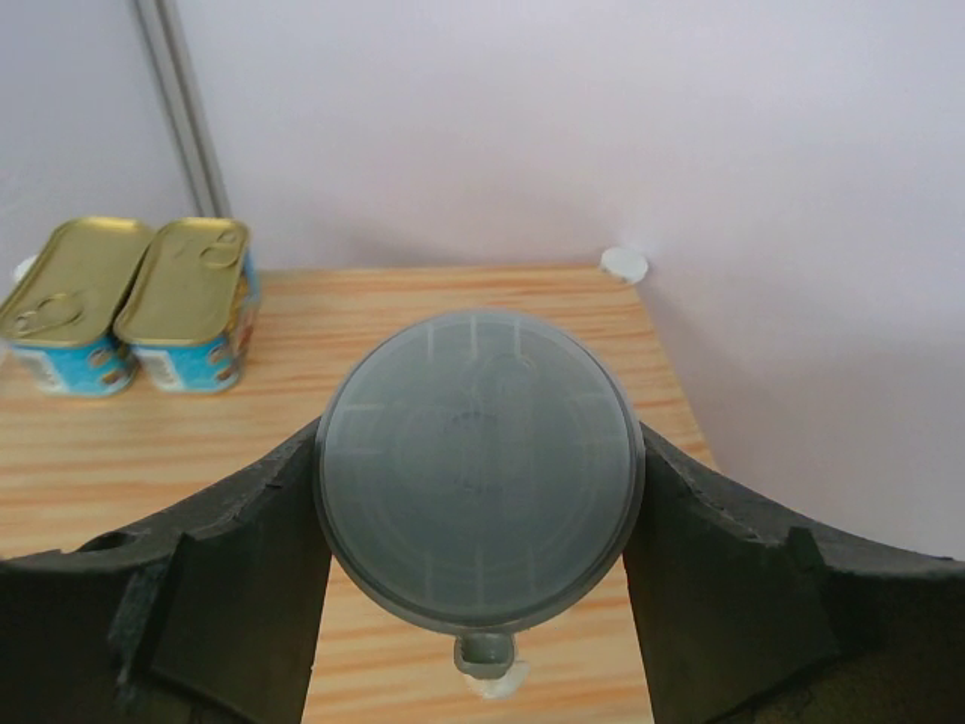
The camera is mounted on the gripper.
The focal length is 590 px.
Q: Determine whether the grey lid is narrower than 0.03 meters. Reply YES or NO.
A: NO
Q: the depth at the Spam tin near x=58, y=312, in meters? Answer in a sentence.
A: The Spam tin near x=58, y=312 lies at roughly 0.305 meters from the camera.
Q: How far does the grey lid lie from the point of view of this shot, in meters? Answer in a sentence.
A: The grey lid is at a depth of 0.114 meters.
